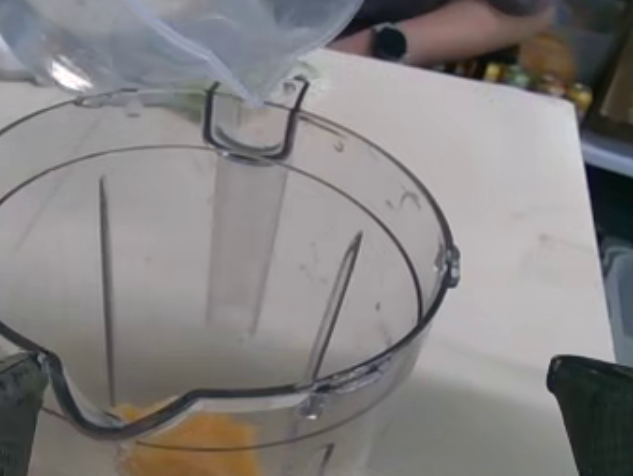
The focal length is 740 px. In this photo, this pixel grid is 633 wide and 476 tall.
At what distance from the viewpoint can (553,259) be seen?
52.4 cm

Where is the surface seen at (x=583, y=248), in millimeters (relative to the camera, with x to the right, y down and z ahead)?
(184, 8, 542)

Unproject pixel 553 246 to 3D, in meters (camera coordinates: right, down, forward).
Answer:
(0.162, 0.007, 0.537)

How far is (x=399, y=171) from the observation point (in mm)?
198

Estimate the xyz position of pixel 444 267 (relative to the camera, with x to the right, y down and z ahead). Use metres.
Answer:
(0.028, 0.007, 0.170)

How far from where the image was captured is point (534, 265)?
1.683 feet

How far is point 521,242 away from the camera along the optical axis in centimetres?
53.2

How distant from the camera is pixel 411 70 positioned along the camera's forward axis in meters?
0.79

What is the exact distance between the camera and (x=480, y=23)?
38.00 inches

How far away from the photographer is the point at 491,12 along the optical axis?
96.7 cm

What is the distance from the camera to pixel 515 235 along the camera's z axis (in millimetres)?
540

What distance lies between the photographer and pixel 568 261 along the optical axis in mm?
525
